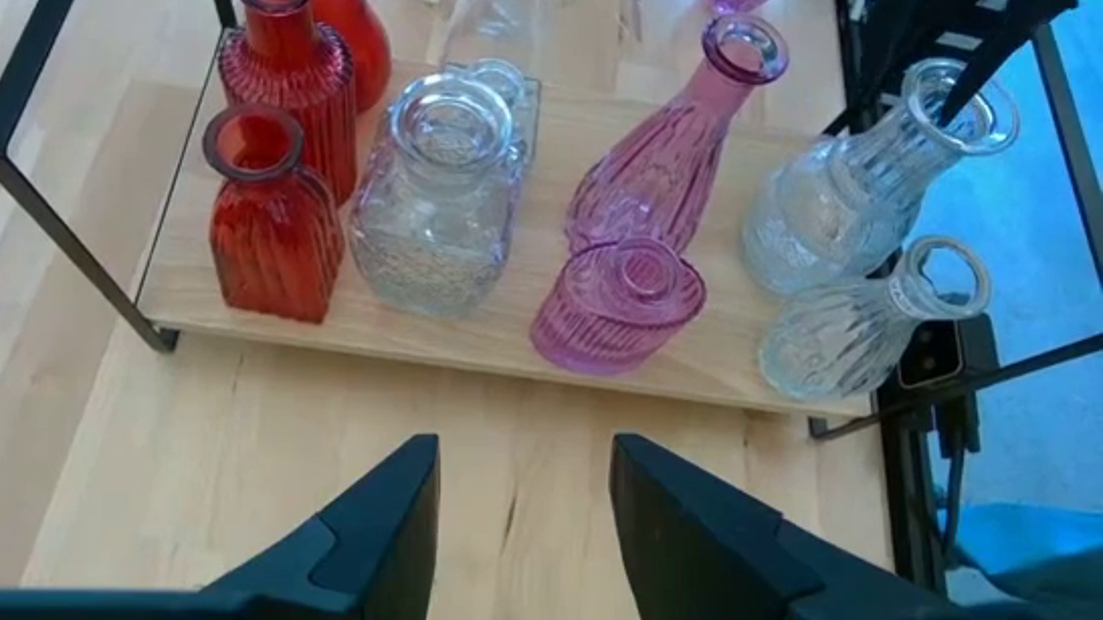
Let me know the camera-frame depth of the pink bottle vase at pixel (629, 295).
Approx. 29.0 centimetres.
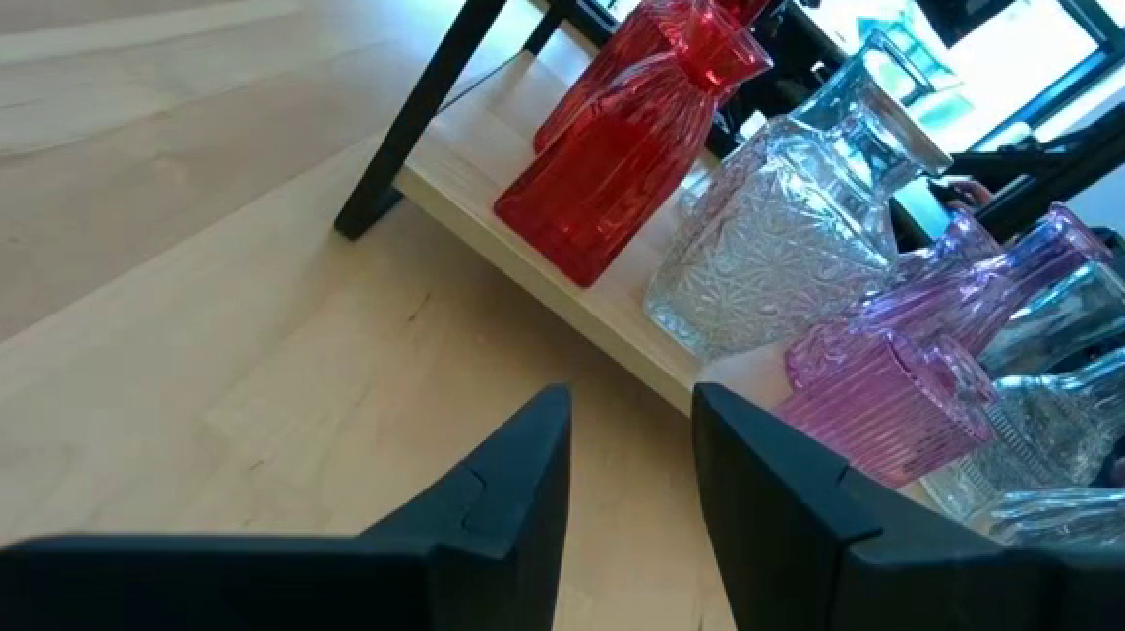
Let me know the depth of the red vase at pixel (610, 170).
Approx. 24.3 centimetres.
